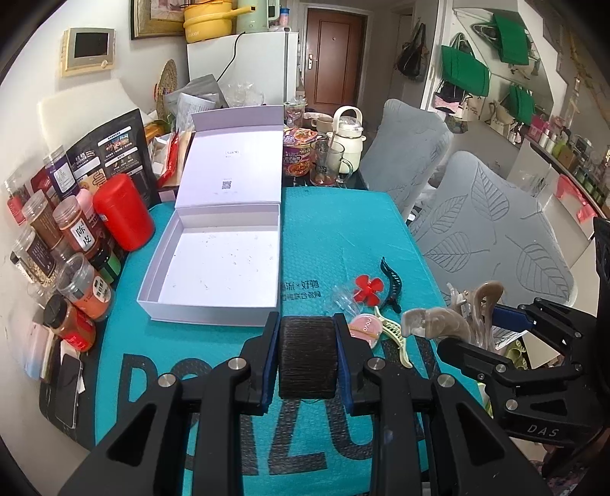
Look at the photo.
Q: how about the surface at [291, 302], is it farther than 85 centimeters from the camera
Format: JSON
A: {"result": false}
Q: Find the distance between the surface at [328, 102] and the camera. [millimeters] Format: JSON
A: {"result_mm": 3334}
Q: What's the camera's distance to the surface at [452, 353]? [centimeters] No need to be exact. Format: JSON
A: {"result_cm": 12}
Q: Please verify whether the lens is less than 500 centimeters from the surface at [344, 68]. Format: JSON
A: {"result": true}
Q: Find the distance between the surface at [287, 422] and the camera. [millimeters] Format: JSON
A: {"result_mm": 249}
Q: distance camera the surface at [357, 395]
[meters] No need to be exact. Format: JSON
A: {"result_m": 0.07}
